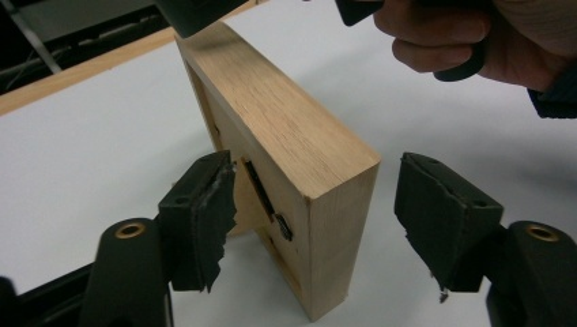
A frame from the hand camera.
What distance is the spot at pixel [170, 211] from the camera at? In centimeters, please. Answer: 6.7 centimeters.
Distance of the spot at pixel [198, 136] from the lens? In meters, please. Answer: Its depth is about 0.275 meters.
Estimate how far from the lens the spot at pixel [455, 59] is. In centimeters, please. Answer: I'd estimate 14.3 centimeters.
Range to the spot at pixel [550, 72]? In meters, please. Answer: It's 0.142 meters away.
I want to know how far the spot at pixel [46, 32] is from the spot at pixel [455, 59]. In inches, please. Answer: Around 69.6 inches, point to point.
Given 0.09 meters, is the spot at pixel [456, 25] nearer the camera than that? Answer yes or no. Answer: No
